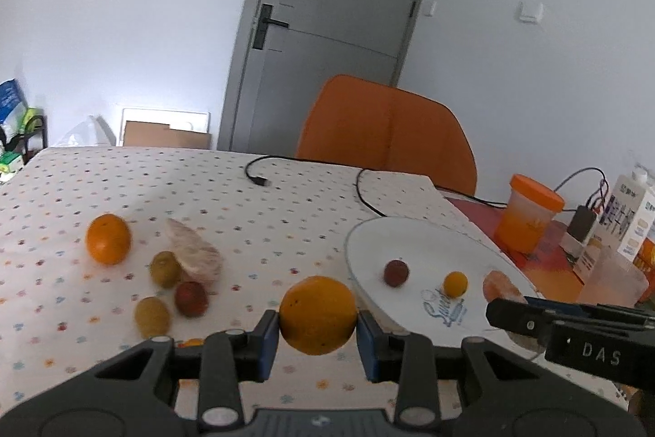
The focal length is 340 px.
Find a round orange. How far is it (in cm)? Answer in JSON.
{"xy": [318, 315], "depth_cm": 13.9}
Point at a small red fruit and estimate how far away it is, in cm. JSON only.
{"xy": [396, 273], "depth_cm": 30.4}
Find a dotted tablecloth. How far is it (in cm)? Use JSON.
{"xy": [51, 189], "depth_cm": 31.1}
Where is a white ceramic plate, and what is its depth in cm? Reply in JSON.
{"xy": [432, 239], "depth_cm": 36.5}
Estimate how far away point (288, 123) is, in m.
1.679
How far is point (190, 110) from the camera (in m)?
1.527
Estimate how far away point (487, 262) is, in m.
0.347
